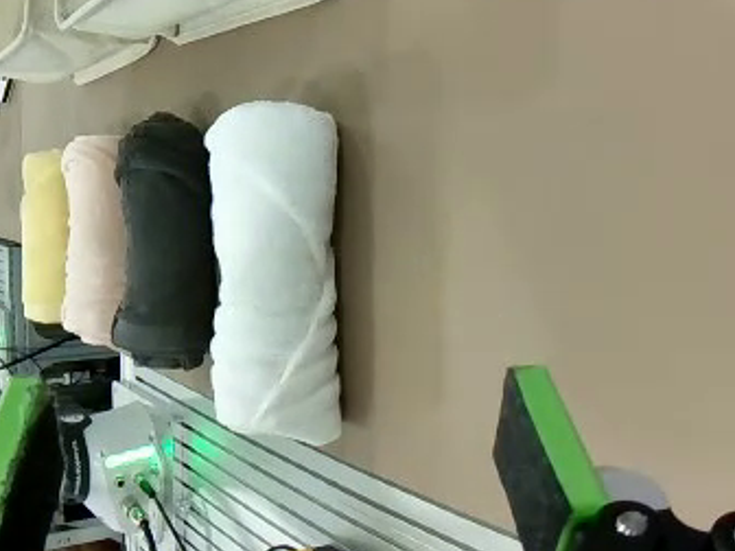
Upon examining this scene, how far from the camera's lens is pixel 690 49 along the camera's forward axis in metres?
0.313

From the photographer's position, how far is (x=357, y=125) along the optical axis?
49.8 cm

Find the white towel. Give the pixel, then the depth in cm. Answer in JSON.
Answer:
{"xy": [278, 265], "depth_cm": 47.4}

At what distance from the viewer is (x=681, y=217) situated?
0.325 metres

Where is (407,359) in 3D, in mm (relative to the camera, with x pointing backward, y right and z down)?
(-472, 24, 50)

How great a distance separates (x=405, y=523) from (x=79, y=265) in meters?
0.406

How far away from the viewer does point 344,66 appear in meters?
0.505

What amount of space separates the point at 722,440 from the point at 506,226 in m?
0.156

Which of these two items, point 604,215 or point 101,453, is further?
point 101,453

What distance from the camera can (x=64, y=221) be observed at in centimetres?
92.1

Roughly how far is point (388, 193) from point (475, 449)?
16.1 centimetres

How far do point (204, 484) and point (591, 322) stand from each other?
0.782 meters

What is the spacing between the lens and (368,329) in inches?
19.77

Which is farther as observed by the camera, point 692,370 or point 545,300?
point 545,300

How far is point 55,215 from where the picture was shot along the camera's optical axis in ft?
3.012

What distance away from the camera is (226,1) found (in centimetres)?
53.6

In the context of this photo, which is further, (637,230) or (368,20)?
(368,20)

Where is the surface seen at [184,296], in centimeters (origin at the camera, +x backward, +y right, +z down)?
(-61.5, -14.4, 1.8)
